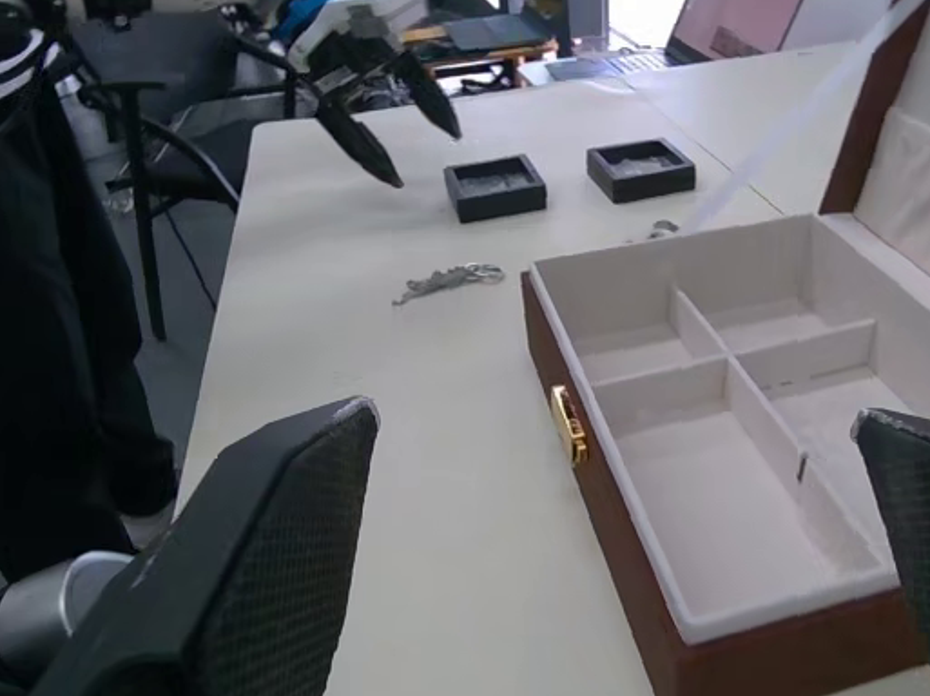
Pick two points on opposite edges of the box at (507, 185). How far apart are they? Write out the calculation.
True span ~ 7.2 cm
Opposite edges: (450, 196), (541, 180)
Span in pixels = sqrt((541 - 450)**2 + (196 - 180)**2) = 92 px
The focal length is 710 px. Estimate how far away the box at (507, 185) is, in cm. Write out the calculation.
Depth = focal length * true span / span in pixels = 710 * 7.2 / 92 = 55.6 cm
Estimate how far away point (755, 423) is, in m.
0.310
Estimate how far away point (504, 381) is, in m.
0.374
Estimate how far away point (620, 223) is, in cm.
51.5
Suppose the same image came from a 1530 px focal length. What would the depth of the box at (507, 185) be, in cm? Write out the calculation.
Depth = focal length * true span / span in pixels = 1530 * 7.2 / 92 = 119.7 cm
